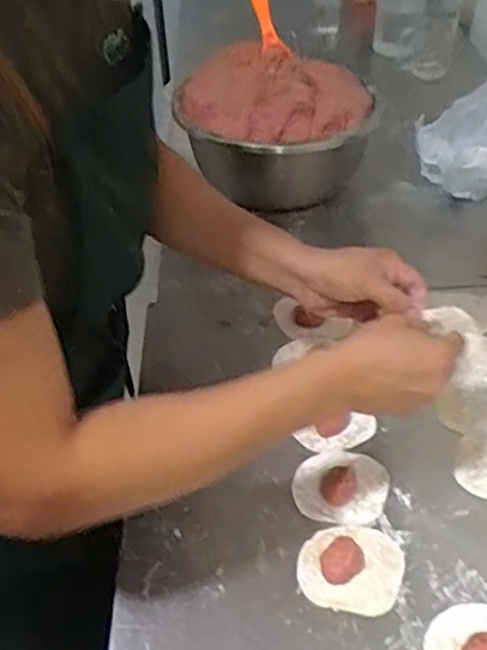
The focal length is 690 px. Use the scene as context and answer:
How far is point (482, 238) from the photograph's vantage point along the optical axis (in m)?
0.889

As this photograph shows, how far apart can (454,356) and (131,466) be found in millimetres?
271

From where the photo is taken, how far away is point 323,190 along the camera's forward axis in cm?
92.4

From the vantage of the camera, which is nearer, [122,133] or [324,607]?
[122,133]

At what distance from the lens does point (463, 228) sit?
0.910 m

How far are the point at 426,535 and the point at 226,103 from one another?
2.013 ft

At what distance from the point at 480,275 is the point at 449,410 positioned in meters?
0.232

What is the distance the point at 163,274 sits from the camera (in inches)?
29.77

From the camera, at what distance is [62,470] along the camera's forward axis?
1.314ft

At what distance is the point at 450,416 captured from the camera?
0.665 m

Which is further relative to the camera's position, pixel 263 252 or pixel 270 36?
pixel 270 36

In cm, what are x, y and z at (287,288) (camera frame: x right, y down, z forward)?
(4.1, -3.3, 64.1)

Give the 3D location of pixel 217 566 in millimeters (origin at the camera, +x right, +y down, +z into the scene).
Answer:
(-21, 200, 562)

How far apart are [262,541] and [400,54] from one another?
0.950 m

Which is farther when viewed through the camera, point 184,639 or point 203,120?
point 203,120

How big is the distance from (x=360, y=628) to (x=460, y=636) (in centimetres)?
7.6

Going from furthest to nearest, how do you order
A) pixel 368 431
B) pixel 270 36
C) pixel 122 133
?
1. pixel 270 36
2. pixel 368 431
3. pixel 122 133

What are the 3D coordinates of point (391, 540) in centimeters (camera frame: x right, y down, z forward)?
(12.8, 18.5, 57.8)

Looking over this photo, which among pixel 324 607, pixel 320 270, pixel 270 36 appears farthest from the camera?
pixel 270 36

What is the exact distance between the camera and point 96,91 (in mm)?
412

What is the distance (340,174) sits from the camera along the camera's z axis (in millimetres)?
910

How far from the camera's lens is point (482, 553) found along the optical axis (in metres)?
0.568

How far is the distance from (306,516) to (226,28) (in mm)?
969
